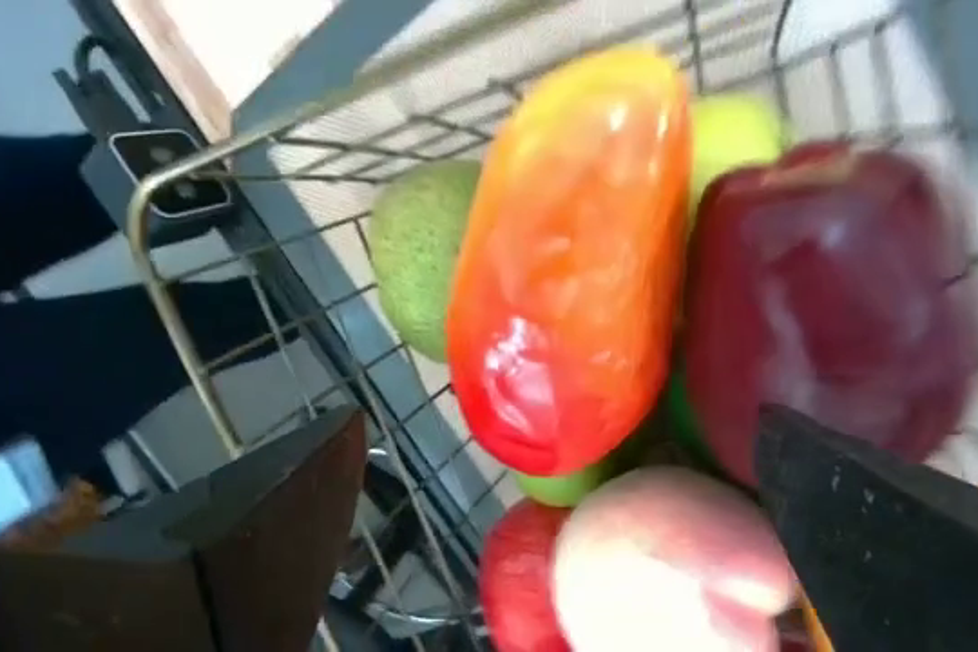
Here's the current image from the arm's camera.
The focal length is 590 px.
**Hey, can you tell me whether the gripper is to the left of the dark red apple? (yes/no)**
Yes

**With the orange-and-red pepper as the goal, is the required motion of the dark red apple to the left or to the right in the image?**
Left

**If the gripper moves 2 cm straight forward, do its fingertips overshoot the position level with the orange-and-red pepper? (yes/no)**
No

